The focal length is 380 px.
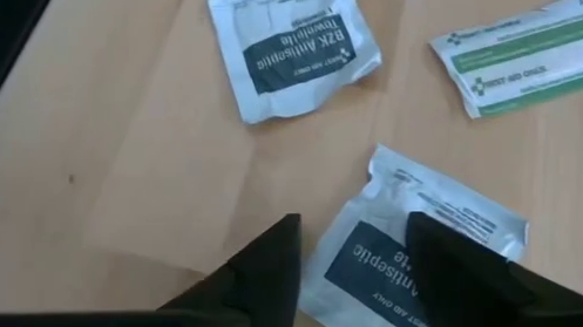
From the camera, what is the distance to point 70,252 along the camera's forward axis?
102 millimetres

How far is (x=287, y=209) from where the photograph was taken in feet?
0.330

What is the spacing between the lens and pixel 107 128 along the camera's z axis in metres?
0.108

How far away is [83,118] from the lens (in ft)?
0.359

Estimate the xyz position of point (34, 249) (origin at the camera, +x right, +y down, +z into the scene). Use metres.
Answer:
(-0.066, 0.022, 0.102)

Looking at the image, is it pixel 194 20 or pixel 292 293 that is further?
pixel 194 20

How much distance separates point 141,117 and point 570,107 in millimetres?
119

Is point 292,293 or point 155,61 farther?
point 155,61

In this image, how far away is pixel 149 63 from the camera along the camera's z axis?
11.2cm

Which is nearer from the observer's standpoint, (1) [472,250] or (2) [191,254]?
(1) [472,250]

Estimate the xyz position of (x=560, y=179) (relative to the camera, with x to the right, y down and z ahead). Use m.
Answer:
(0.071, 0.004, 0.094)

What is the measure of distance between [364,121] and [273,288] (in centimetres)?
5.3

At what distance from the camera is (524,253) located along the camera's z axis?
0.091 m

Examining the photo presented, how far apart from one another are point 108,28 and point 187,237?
0.218 feet

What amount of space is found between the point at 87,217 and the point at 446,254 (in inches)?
3.53

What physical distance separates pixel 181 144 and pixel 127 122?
0.66 inches

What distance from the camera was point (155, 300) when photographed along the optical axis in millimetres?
98

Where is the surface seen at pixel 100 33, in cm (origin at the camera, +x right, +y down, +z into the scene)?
(-5.6, -3.8, 11.5)

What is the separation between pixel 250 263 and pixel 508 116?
7.9 cm

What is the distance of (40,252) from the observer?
0.335 ft

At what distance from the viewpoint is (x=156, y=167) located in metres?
0.105
